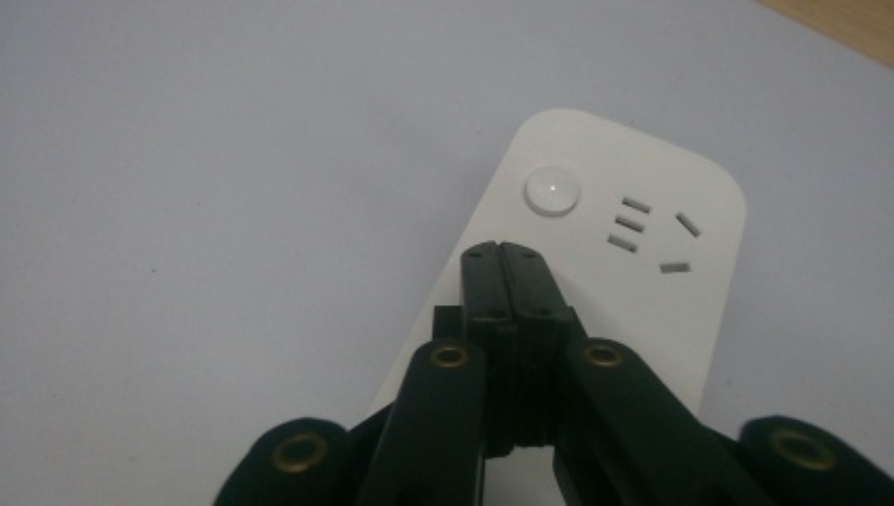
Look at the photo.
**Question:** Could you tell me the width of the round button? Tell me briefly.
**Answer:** Just about 14 mm.

